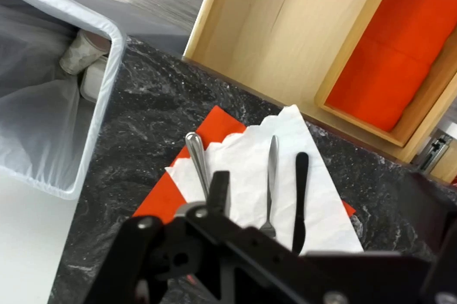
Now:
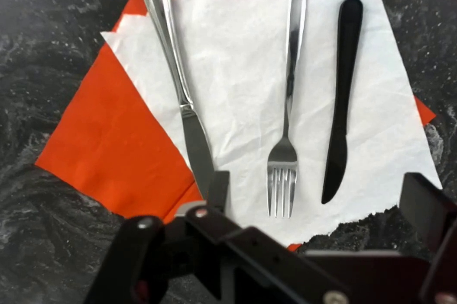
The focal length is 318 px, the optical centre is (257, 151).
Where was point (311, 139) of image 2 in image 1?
[283, 222]
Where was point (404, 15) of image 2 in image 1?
[332, 159]
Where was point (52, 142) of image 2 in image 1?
hidden
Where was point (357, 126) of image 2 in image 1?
[310, 216]
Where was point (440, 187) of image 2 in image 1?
[362, 251]
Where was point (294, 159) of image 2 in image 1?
[274, 233]
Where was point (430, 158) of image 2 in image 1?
[355, 234]
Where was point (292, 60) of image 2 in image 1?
[271, 181]
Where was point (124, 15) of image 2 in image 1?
[178, 158]
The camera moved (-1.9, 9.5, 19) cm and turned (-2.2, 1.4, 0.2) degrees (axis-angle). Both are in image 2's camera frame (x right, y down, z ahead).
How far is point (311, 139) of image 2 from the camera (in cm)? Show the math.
Same point in image 1: (283, 222)
Lens distortion: small
With the camera's turn undone = (283, 222) rotated by (2.2, -1.4, -0.2) degrees = (275, 209)
Shift in y = 209 - 139 = 70 px
Pixels from centre = 209 - 151 = 58 px
Depth = (focal length * move down - pixels from centre * move ahead) / shift = (318 * 9.5 - 58 * 19) / 70 = (3021 - 1102) / 70 = 1919 / 70 = 27.4 cm
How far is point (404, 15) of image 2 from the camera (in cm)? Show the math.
Same point in image 1: (332, 159)
Lens distortion: small
With the camera's turn undone = (332, 159) rotated by (2.2, -1.4, -0.2) degrees = (324, 147)
Shift in y = 147 - 15 = 132 px
Pixels from centre = 147 - 151 = -4 px
Depth = (focal length * move down - pixels from centre * move ahead) / shift = (318 * 9.5 - (-4) * 19) / 132 = (3021 - (-76)) / 132 = 3097 / 132 = 23.5 cm
